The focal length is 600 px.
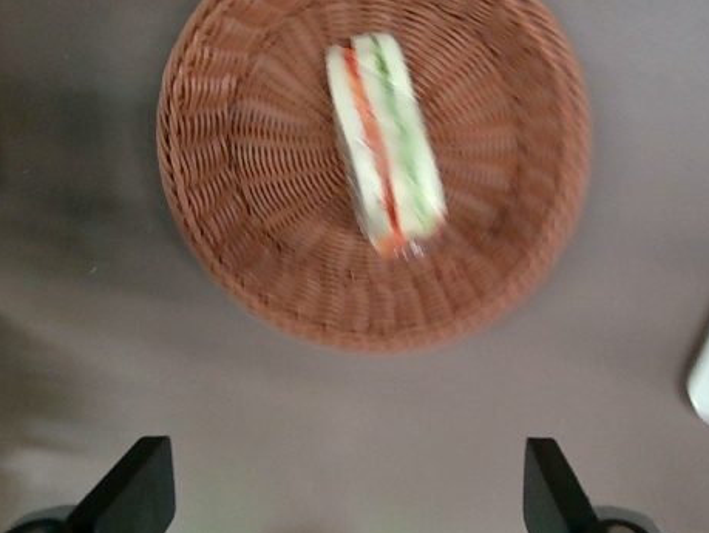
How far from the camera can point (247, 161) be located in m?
0.458

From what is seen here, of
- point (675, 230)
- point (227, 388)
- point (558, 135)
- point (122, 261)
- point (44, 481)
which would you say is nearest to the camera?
point (558, 135)

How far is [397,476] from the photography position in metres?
0.564

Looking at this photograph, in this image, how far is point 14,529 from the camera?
11.1 cm

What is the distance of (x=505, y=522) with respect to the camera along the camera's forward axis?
1.876ft

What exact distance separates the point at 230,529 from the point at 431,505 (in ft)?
0.657

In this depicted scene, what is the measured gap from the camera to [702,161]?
0.434m

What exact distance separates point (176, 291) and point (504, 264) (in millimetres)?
273

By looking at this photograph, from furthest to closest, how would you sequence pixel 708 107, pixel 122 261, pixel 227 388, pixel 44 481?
pixel 44 481, pixel 227 388, pixel 122 261, pixel 708 107

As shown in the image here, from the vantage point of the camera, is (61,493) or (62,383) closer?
(62,383)

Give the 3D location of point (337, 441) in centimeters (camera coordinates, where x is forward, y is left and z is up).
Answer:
(55.6, 1.5, -16.0)

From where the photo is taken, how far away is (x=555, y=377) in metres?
0.512

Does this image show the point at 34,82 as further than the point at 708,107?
Yes

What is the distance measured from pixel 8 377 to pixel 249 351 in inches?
8.84

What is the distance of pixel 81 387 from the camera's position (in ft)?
1.840

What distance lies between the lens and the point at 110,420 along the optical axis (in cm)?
57.2

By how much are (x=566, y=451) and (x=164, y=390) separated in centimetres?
36.9

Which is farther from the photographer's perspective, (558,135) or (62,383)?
(62,383)

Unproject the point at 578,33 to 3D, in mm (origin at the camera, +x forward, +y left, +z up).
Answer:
(412, -160, 167)

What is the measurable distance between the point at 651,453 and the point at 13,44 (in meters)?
0.625

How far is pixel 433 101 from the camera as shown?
423 mm

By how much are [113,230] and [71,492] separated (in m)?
0.280

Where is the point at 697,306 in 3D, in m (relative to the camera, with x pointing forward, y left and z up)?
(0.475, -0.284, -0.033)
